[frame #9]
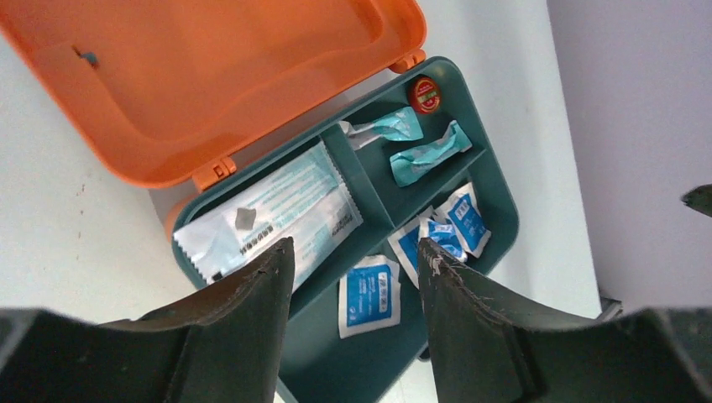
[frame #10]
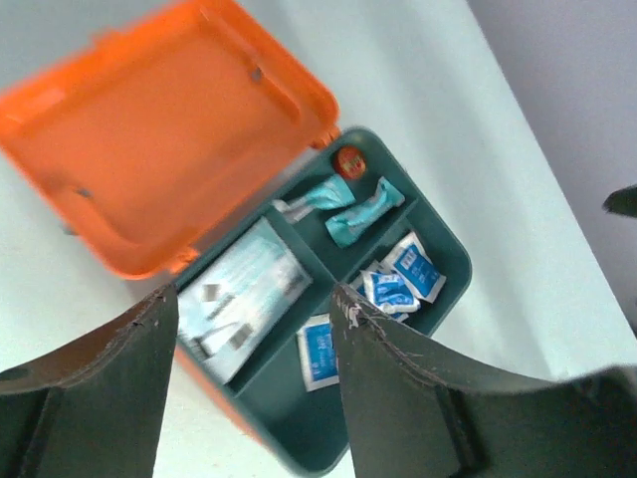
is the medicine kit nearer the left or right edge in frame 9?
left

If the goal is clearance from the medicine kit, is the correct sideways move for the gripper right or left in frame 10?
right

